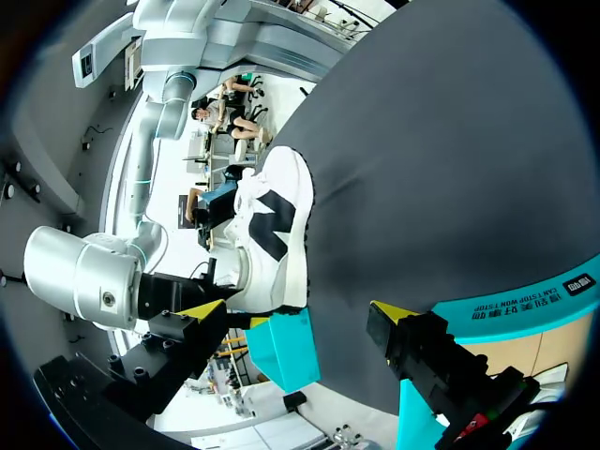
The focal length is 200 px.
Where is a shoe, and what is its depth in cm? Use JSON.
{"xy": [265, 232], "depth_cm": 27.2}
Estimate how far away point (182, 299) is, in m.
0.186
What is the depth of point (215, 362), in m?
2.298
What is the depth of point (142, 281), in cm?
16.9
